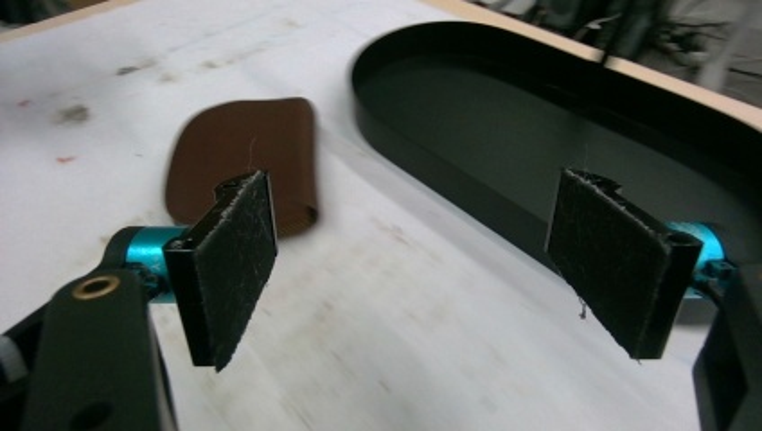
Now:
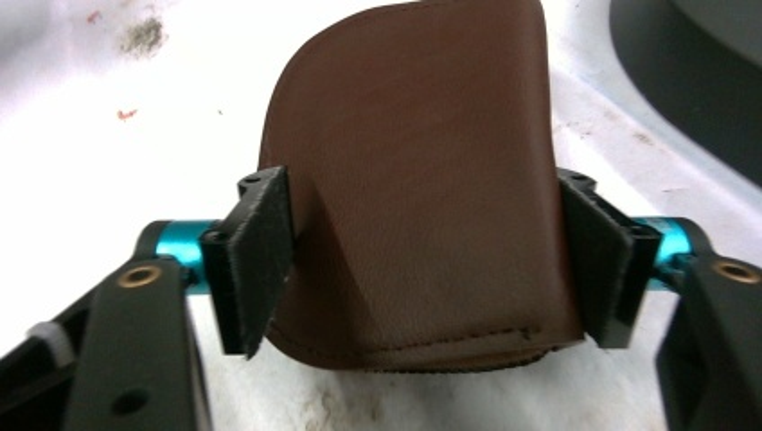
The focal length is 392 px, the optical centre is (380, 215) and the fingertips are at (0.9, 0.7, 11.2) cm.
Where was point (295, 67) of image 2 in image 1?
[186, 130]
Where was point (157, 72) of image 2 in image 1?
[88, 135]
